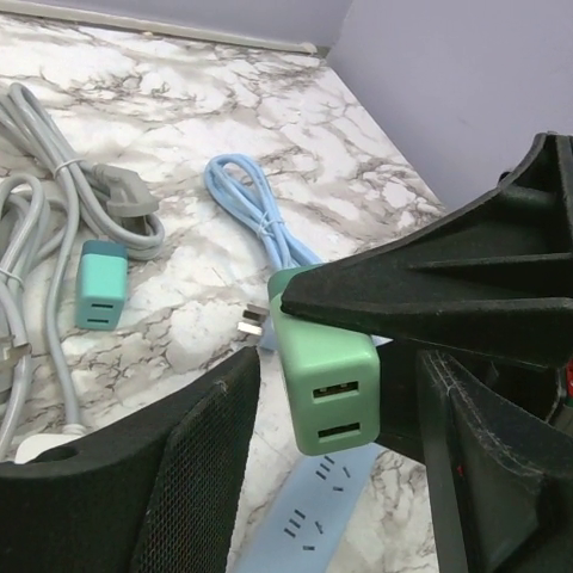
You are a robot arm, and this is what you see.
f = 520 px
**Suppose the picture is shown in a mirror. Does the teal cube charger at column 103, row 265 then appear on the right?**
yes

**To stop the white power strip from being pushed sideways into the teal cube charger, which side of the white power strip should a stopper go on, right or left, as the camera sees it?**
left

